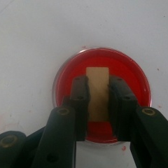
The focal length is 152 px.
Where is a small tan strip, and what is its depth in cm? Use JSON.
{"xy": [97, 82], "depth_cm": 10.0}
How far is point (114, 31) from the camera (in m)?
0.150
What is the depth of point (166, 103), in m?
0.138
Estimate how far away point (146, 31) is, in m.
0.154
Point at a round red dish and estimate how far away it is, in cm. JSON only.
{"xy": [99, 58], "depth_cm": 12.7}
